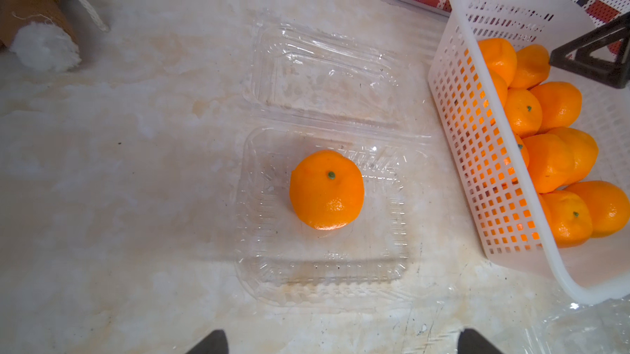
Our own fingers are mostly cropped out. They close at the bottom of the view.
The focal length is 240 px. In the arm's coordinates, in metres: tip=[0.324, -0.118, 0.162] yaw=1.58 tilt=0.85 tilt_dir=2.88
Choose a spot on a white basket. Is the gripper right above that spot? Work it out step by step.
White basket: pixel (571, 290)
Going straight down, the gripper lands at: (299, 317)
Offset right in the picture ≈ 0.211 m
Offset up in the picture ≈ 0.021 m
Picture right, in the arm's axes = (cos(yaw), sin(yaw)) = (cos(1.58), sin(1.58)) = (-0.009, 1.000)
Picture up, in the arm's axes = (-sin(yaw), cos(yaw)) = (-1.000, -0.009)
Move = offset right · picture right + offset up · picture up = 0.211 · (-0.009, 1.000) + 0.021 · (-1.000, -0.009) = (-0.023, 0.211) m
Goal = tip + move = (0.324, -0.118) + (-0.023, 0.211) = (0.301, 0.093) m
Distance to move = √((-0.023)² + 0.211²) = 0.212 m
Lined up (within 0.02 m)? 0.212 ≥ 0.02, so no
